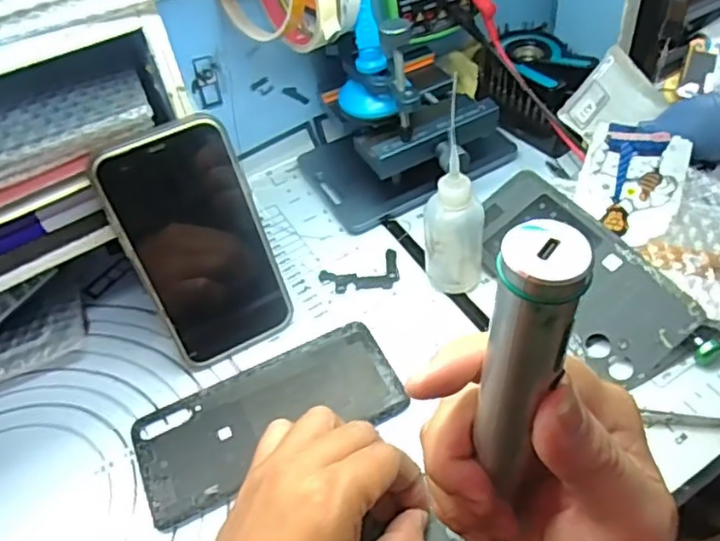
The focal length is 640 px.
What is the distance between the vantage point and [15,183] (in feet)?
1.118

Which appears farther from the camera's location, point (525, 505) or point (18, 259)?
point (18, 259)

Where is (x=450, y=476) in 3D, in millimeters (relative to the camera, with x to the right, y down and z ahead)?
(32, 73, 231)

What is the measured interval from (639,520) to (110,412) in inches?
12.36

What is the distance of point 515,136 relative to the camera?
532 mm

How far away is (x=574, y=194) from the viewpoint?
1.450 feet

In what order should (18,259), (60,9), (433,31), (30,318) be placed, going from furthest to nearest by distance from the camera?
(433,31), (30,318), (18,259), (60,9)

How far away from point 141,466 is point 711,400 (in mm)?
332

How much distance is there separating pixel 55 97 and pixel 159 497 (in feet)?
0.740

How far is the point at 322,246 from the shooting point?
1.554 ft

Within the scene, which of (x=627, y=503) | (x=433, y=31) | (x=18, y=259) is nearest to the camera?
(x=627, y=503)

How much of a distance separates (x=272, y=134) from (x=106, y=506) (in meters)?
0.289

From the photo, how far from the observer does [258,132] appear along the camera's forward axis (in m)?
0.503

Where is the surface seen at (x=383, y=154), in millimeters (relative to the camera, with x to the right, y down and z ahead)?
(16, -79, 432)

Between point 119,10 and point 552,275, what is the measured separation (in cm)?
24.7

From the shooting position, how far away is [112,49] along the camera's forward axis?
0.373m

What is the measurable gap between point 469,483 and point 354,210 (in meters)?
0.292

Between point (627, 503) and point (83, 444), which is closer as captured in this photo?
point (627, 503)

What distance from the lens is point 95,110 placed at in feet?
1.116

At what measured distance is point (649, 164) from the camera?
0.439 m

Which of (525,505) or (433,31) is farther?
(433,31)

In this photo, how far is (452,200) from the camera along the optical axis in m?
0.383

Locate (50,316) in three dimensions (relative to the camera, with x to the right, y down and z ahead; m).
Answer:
(-0.203, 0.030, 0.437)
